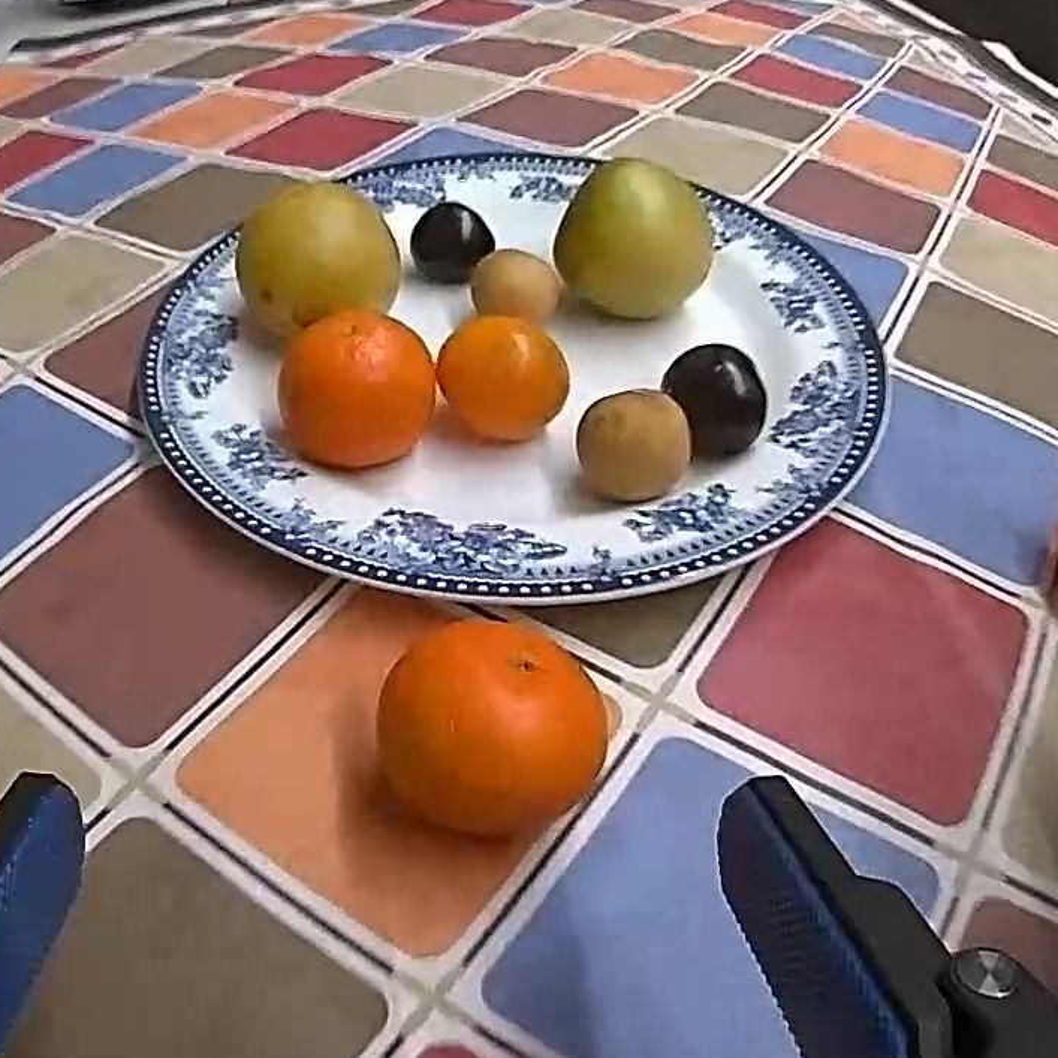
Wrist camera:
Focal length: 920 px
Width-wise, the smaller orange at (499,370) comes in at 33 mm.
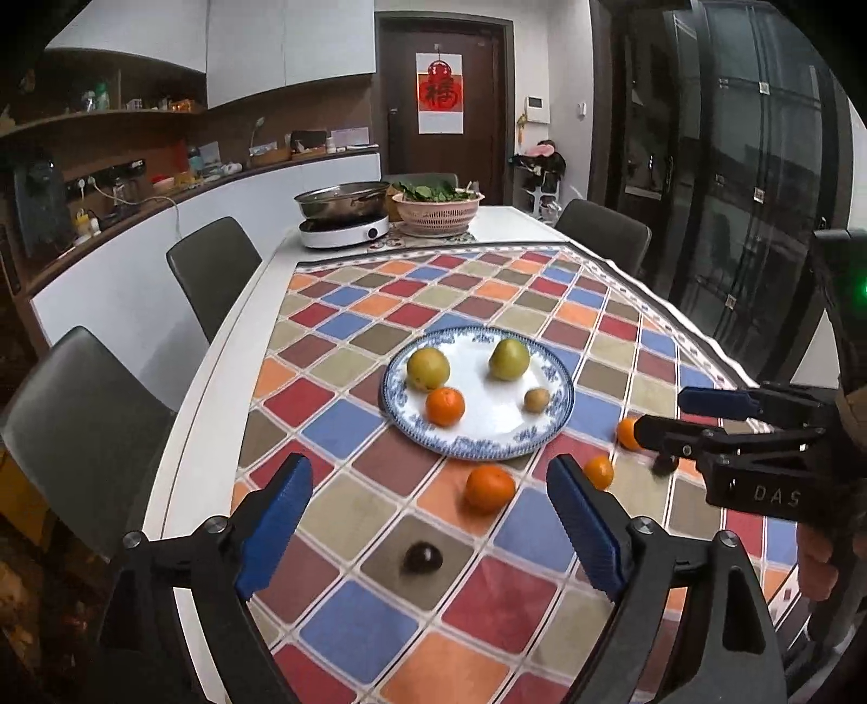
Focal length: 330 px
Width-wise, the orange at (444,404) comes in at 39 mm.
